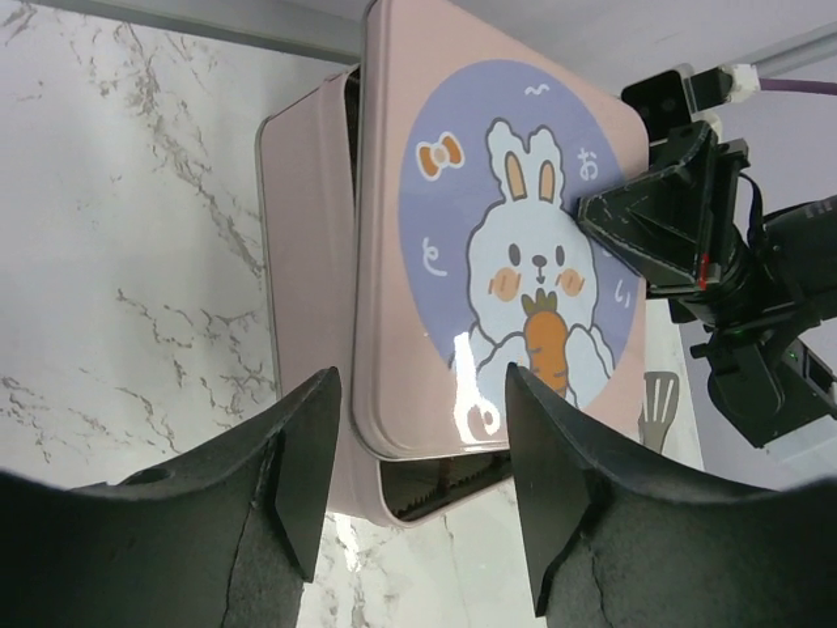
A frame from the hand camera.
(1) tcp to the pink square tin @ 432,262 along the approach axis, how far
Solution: 5.2 centimeters.
